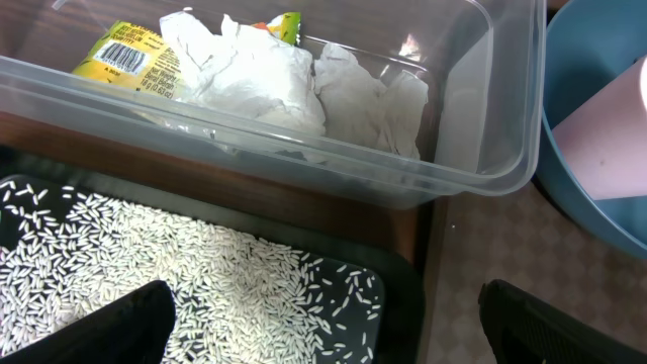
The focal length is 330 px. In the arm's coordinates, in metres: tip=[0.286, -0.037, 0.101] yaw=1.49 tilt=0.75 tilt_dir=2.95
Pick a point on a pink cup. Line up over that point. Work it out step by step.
Pink cup: pixel (601, 134)
Where the gripper would land: (304, 288)
Offset right in the picture ≈ 0.154 m
Offset up in the picture ≈ 0.081 m
Picture right, in the arm's axes = (cos(yaw), sin(yaw)) = (cos(1.49), sin(1.49)) = (0.081, 0.997)
Picture up, in the arm's axes = (-sin(yaw), cos(yaw)) = (-0.997, 0.081)
Move = offset right × picture right + offset up × picture up = 0.154 × (0.081, 0.997) + 0.081 × (-0.997, 0.081) = (-0.068, 0.160) m
New position = tip + move = (0.286, -0.037) + (-0.068, 0.160) = (0.218, 0.123) m
Length of the move = √((-0.068)² + 0.160²) = 0.174 m
Lined up before the move (within 0.02 m)? 0.174 ≥ 0.02, so no
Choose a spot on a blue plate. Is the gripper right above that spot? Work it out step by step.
Blue plate: pixel (596, 38)
Where the gripper would land: (304, 288)
Offset right in the picture ≈ 0.220 m
Offset up in the picture ≈ 0.185 m
Picture right, in the arm's axes = (cos(yaw), sin(yaw)) = (cos(1.49), sin(1.49)) = (0.081, 0.997)
Picture up, in the arm's axes = (-sin(yaw), cos(yaw)) = (-0.997, 0.081)
Move = offset right × picture right + offset up × picture up = 0.220 × (0.081, 0.997) + 0.185 × (-0.997, 0.081) = (-0.167, 0.234) m
New position = tip + move = (0.286, -0.037) + (-0.167, 0.234) = (0.119, 0.197) m
Length of the move = √((-0.167)² + 0.234²) = 0.287 m
Lined up (within 0.02 m)? 0.287 ≥ 0.02, so no
